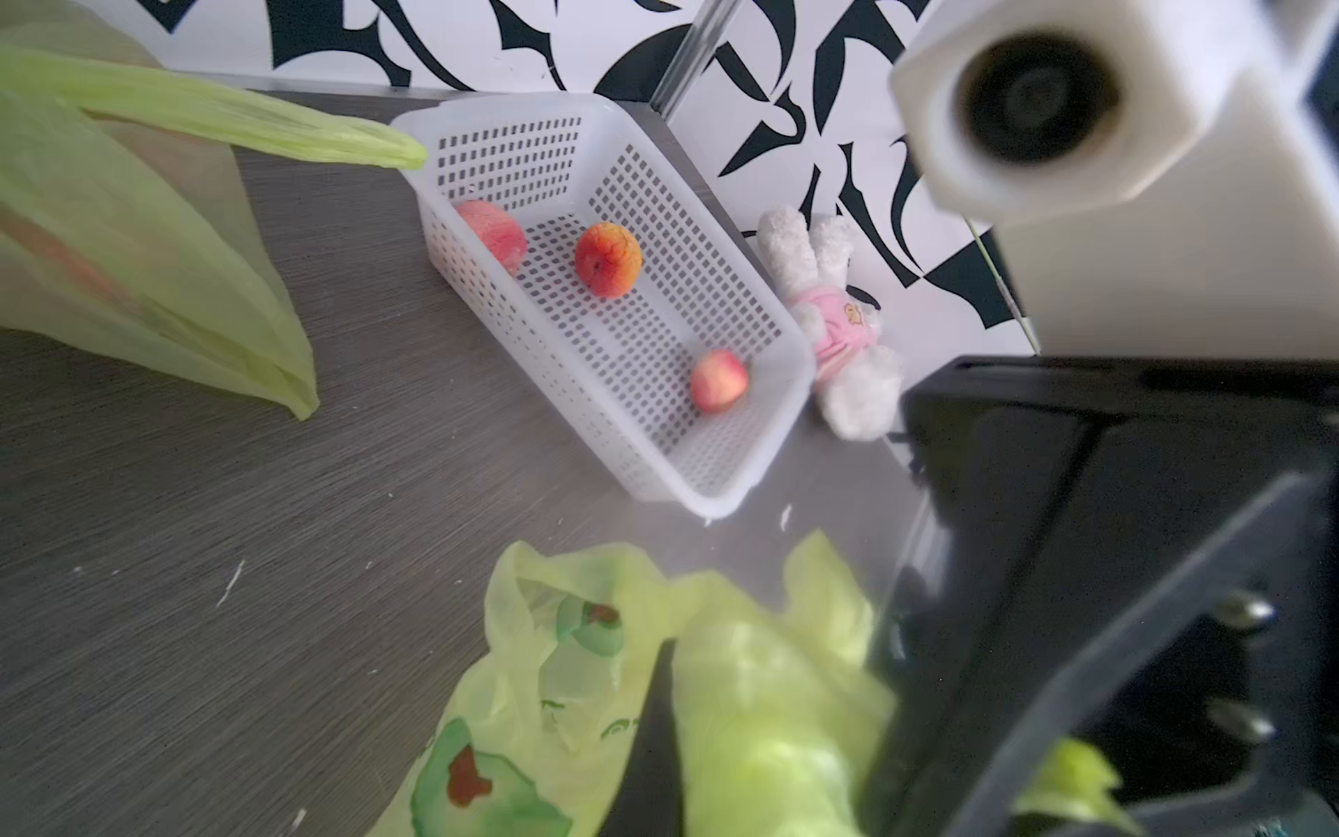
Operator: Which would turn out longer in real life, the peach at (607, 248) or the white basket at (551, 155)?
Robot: white basket
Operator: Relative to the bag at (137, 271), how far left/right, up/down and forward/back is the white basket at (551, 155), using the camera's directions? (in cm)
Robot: right: 11.2, then up: 17.4, then forward: 25.4
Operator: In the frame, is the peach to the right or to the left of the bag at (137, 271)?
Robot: right
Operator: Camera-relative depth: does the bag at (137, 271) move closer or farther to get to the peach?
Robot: farther
